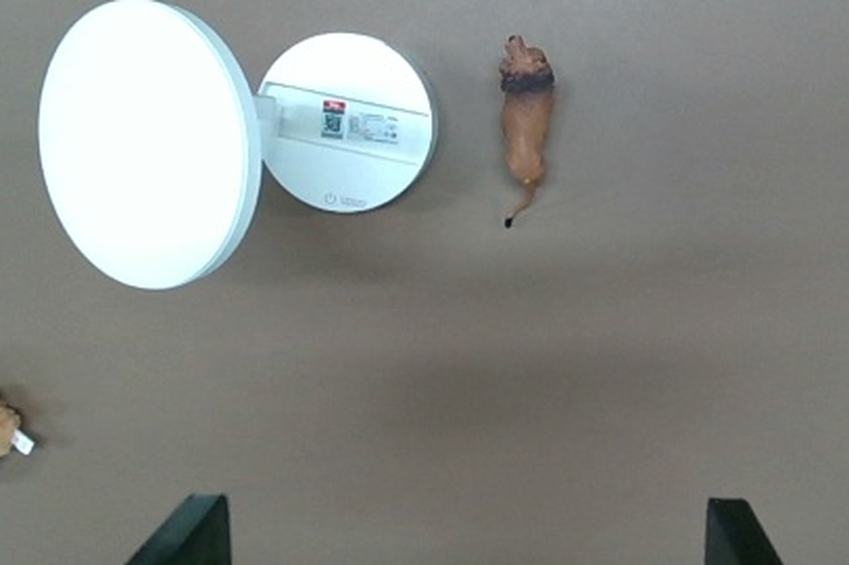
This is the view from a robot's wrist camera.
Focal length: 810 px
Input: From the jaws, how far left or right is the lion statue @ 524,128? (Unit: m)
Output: right: 0.011
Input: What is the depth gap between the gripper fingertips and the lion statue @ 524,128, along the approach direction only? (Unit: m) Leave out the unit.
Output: 0.353
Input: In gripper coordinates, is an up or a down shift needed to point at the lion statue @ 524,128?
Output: up
